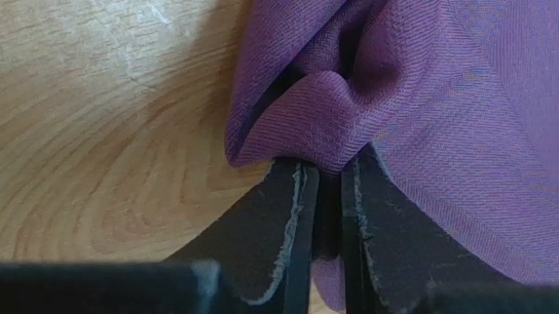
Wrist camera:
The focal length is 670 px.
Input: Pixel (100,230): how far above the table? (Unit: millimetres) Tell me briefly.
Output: Its height is 0 millimetres.
